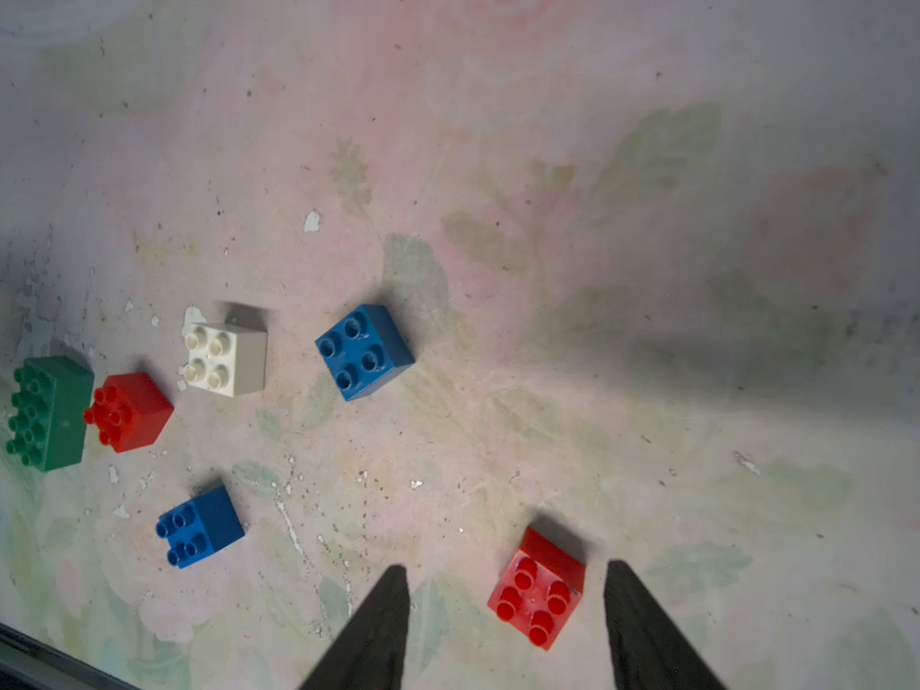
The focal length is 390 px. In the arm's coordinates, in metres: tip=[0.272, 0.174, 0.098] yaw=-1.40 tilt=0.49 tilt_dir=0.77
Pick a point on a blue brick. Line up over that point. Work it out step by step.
Blue brick: at (363, 348)
Spot straight below the gripper: (551, 459)
Error right in the picture ~ -0.085 m
Error up in the picture ~ 0.047 m
Picture right, in the arm's axes = (cos(yaw), sin(yaw)) = (cos(-1.40), sin(-1.40)) = (0.170, -0.985)
Picture up, in the arm's axes = (-sin(yaw), cos(yaw)) = (0.985, 0.170)
Move = error right * picture right + error up * picture up = -0.085 * (0.170, -0.985) + 0.047 * (0.985, 0.170) = (0.032, 0.092) m
Goal = tip + move = (0.272, 0.174) + (0.032, 0.092) = (0.304, 0.266) m
Length of the move = sqrt(0.032**2 + 0.092**2) = 0.097 m
Lined up before moving (within 0.02 m)? 0.097 >= 0.02, so no
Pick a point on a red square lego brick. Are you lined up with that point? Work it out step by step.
Red square lego brick: at (540, 590)
Spot straight below the gripper: (551, 459)
Error right in the picture ~ -0.002 m
Error up in the picture ~ -0.048 m
Picture right, in the arm's axes = (cos(yaw), sin(yaw)) = (cos(-1.40), sin(-1.40)) = (0.170, -0.985)
Picture up, in the arm's axes = (-sin(yaw), cos(yaw)) = (0.985, 0.170)
Move = error right * picture right + error up * picture up = -0.002 * (0.170, -0.985) + (-0.048) * (0.985, 0.170) = (-0.048, -0.006) m
Goal = tip + move = (0.272, 0.174) + (-0.048, -0.006) = (0.224, 0.168) m
Length of the move = sqrt((-0.048)**2 + (-0.006)**2) = 0.048 m
Lined up (within 0.02 m)? 0.048 >= 0.02, so no
